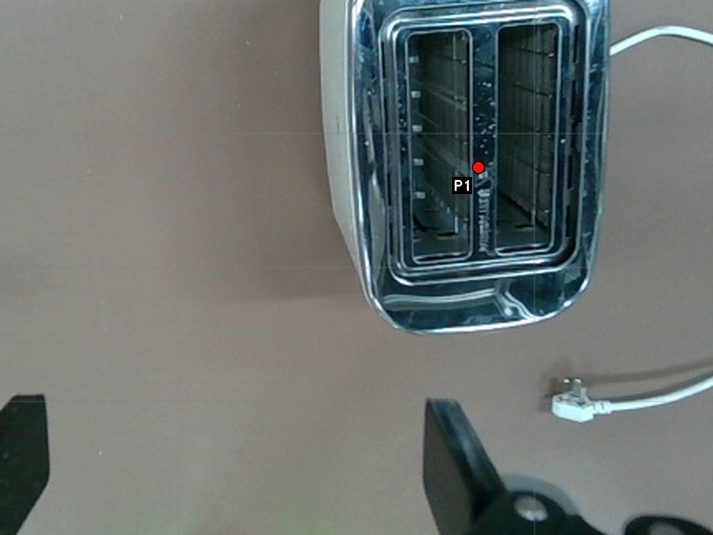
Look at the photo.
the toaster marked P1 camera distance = 38.7 centimeters
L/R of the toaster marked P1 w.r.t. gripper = right
